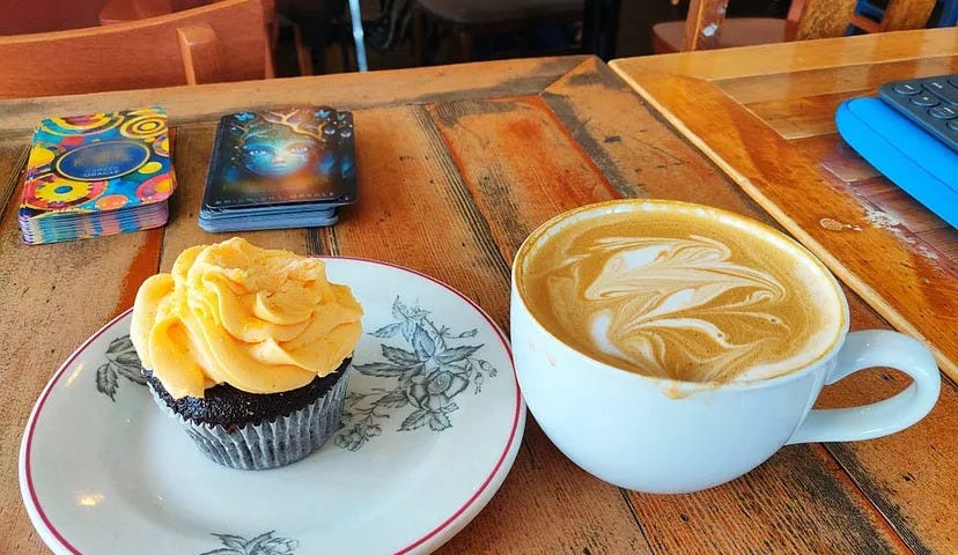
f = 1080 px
Query: From the camera, how far is the rainbow pattern card at (97, 176)?
Result: 52.0 centimeters.
Query: Find the distance between the foil cupcake liner and the camera.
Result: 37.7 centimeters.
Query: Estimate depth: the dark blue card with face at (281, 161).
Result: 53.8 centimeters.
Query: Estimate how far from the lens the cupcake is.
Result: 37.4 centimeters.
Query: depth of point (483, 155) relative to point (465, 411), how much more
Result: 17.8 centimeters.
